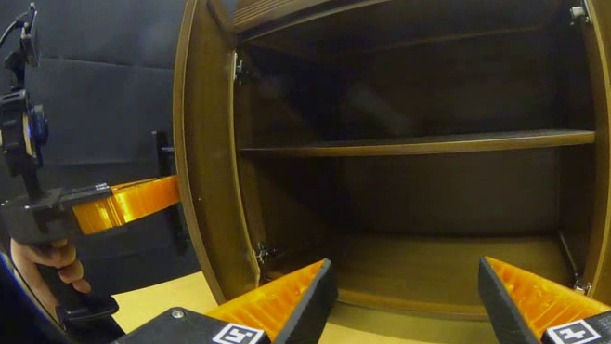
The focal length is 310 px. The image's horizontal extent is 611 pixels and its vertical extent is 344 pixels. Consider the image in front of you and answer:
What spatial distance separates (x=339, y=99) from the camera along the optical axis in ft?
1.89

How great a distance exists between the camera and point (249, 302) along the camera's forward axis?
0.12 m

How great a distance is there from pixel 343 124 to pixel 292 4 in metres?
0.32

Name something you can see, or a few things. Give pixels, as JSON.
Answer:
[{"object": "cabinet", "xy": [415, 65]}]

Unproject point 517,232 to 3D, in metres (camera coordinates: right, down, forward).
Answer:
(0.370, 0.144, 0.434)

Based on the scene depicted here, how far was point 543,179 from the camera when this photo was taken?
1.271ft

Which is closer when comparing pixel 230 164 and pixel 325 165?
pixel 230 164

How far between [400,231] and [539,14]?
0.51 m

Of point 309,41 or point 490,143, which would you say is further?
point 309,41

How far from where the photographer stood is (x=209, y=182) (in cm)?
32.6

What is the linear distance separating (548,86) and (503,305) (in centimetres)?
44.5

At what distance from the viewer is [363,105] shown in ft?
1.80

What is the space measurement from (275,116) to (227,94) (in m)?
0.10

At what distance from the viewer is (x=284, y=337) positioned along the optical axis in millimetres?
92

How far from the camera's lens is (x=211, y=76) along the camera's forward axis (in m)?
0.33

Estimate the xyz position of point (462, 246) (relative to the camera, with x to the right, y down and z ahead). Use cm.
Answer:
(25.8, 15.7, 44.9)

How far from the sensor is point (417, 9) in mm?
268

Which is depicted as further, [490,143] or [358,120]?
[358,120]
